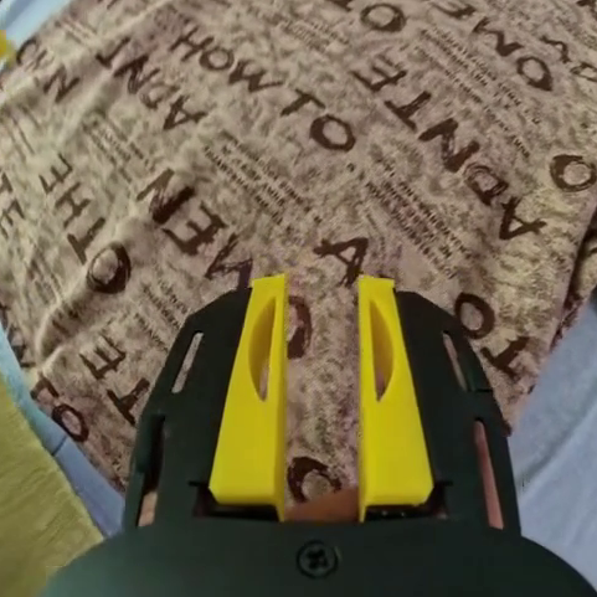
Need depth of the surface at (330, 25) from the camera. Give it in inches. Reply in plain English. From the viewpoint of this photo, the surface at (330, 25) is 9 inches away.
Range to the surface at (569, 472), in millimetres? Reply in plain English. From the lens, the surface at (569, 472) is about 191 millimetres away.
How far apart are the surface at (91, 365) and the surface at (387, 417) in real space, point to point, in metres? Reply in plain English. From the surface at (91, 365) to the surface at (387, 417) it is 0.23 metres.
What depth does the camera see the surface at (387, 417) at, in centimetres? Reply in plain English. The surface at (387, 417) has a depth from the camera of 7 centimetres.
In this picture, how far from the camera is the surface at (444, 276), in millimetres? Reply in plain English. The estimated depth of the surface at (444, 276) from the camera is 203 millimetres.
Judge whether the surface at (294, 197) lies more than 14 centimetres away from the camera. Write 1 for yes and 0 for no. 1
